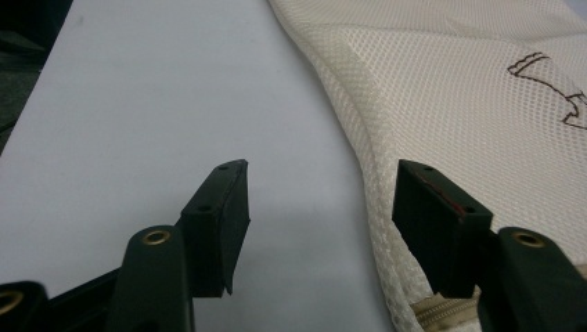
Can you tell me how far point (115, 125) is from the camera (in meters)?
0.14

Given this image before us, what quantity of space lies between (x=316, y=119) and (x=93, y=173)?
109 mm

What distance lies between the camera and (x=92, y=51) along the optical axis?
165mm

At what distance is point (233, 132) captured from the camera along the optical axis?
0.489ft

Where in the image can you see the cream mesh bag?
(443, 89)

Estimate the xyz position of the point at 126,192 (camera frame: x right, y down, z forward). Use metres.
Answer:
(-0.065, 0.011, 0.117)

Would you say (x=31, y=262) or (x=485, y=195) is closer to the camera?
(x=31, y=262)

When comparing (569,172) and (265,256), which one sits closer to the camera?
(265,256)

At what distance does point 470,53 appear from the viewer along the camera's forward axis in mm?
233

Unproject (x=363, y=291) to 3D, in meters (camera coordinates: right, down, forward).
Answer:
(0.027, 0.047, 0.112)

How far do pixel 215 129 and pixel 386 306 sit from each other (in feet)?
0.35

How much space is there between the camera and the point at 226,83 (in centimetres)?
17.1

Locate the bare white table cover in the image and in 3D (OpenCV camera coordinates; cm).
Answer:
[151,109], at (-6.9, -2.7, 14.7)

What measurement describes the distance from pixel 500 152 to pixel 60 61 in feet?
0.84

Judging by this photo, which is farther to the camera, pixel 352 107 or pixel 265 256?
pixel 352 107

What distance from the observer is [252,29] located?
0.696 feet

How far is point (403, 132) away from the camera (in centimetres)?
17.5

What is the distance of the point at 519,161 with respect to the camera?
18.3 centimetres

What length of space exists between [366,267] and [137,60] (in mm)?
162
